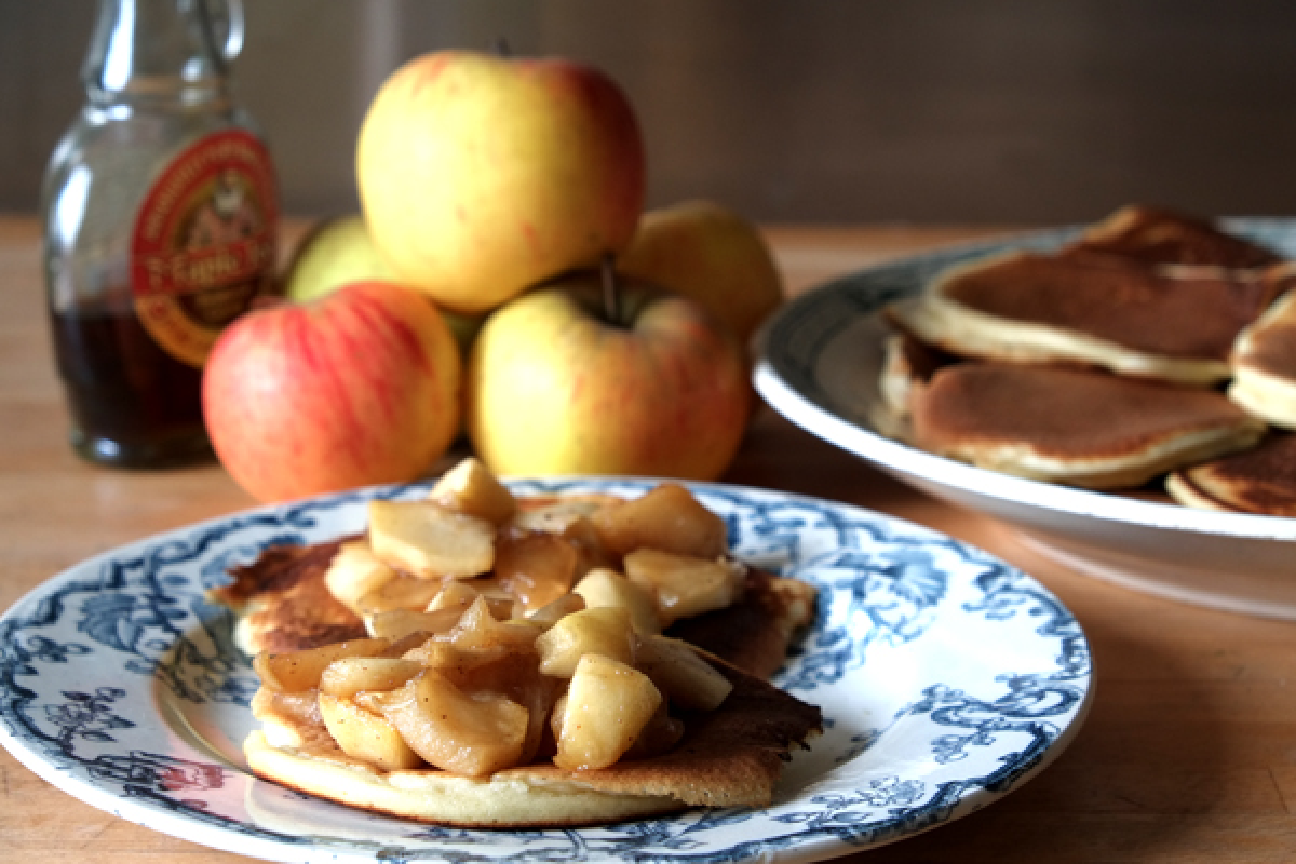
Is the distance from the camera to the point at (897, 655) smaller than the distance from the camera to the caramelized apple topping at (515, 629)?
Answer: no
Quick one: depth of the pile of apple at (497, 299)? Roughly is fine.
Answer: 62 cm
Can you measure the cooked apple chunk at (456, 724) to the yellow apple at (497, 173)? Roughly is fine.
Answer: 24 cm
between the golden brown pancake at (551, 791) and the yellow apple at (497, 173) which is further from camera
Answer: the yellow apple
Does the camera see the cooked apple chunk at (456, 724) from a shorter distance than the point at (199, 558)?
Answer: yes
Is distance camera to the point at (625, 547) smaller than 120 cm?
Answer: yes
